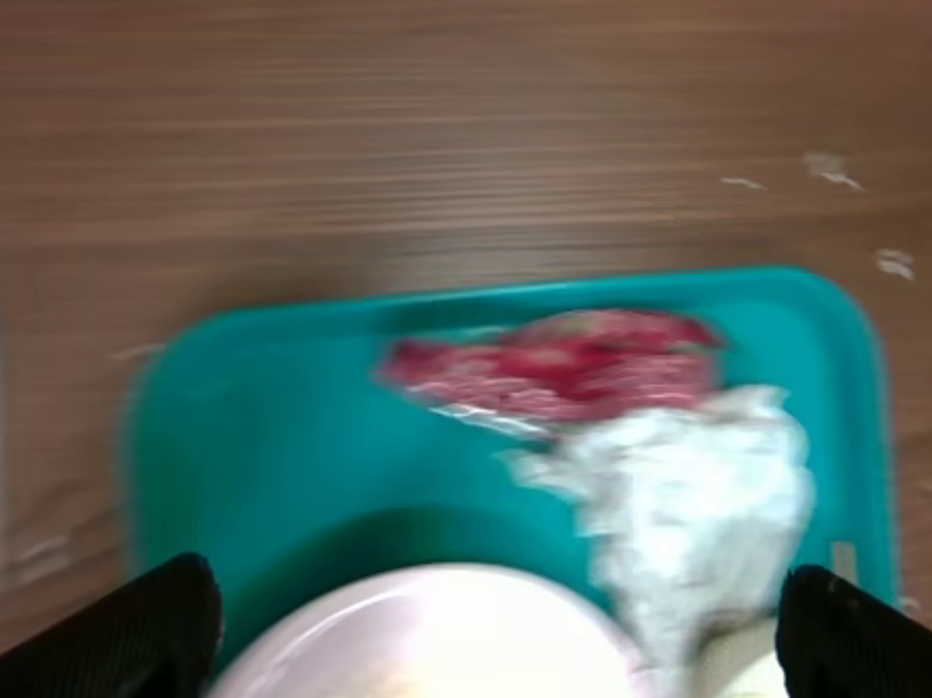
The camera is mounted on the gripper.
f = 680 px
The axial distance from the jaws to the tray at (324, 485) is 143 mm.
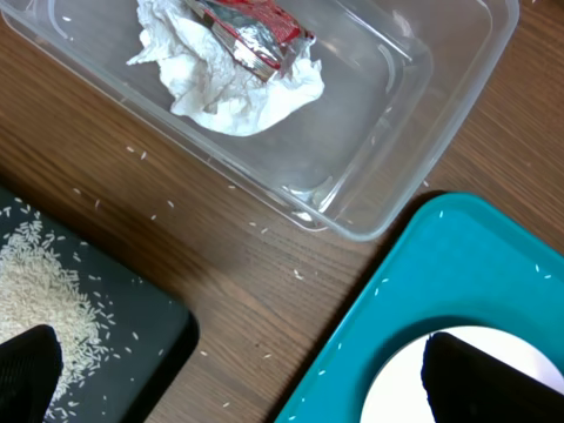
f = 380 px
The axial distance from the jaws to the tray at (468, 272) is 217 mm.
